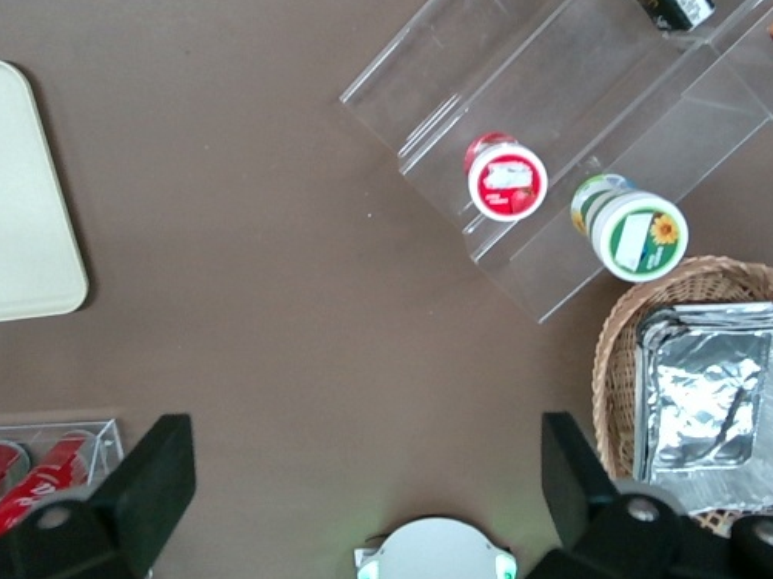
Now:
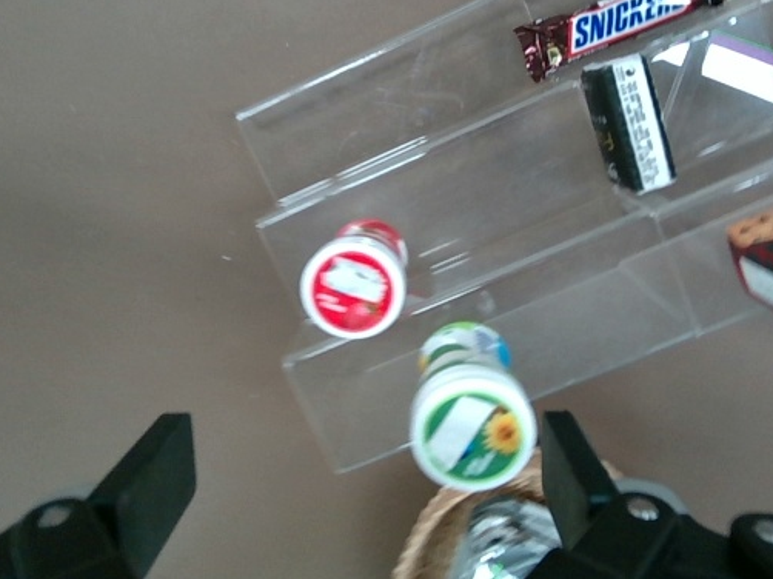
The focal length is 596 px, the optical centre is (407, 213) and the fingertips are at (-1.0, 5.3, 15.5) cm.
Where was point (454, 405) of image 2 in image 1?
[624, 224]
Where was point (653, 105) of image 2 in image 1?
out of view
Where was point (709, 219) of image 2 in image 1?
[746, 29]
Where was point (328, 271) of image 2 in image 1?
[487, 177]
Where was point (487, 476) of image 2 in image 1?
[663, 263]
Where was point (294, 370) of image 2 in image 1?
[482, 260]
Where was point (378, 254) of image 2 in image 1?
[517, 151]
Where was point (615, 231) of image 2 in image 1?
[682, 66]
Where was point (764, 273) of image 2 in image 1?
out of view
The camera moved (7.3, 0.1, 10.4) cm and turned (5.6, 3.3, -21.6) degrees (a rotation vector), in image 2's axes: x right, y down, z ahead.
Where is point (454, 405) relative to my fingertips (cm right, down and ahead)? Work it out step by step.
In image 1: (624, 224)
Lens distortion: small
Without the rotation = (624, 224) rotated by (-5.6, -3.3, 21.6) degrees = (559, 353)
Parallax in x = 559 − 454 = 105 px
Pixels from centre = 559 − 407 = 152 px
Depth = (focal length × move right − pixels from centre × move ahead) ÷ parallax = (596 × 7.3 − 152 × 10.4) ÷ 105 = (4350.8 − 1580.8) ÷ 105 = 2770 ÷ 105 = 26.4 cm
Right of the camera = (x − centre x) × depth ÷ focal length = (454 − 407) × 26.4 ÷ 596 = 2.1 cm
Down from the camera = (y − centre y) × depth ÷ focal length = (405 − 213) × 26.4 ÷ 596 = 8.5 cm
From the fingertips = (right, down, depth) − fingertips = (2.1, 8.5, 26.4) − (-1.0, 5.3, 15.5) = (3.1, 3.2, 10.9) cm
Is that point where the fingertips would close? no
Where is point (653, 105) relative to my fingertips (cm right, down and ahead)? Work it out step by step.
In image 1: out of view, so can't triangulate
Depth ≈ 32.6 cm
Right of the camera ≈ 13.6 cm
Down from the camera ≈ -6.0 cm
From the fingertips = (right, down, depth) − fingertips = (13.6, -6.0, 32.6) − (-1.0, 5.3, 15.5) = (14.6, -11.3, 17.1) cm
Is that point where the fingertips would close? no
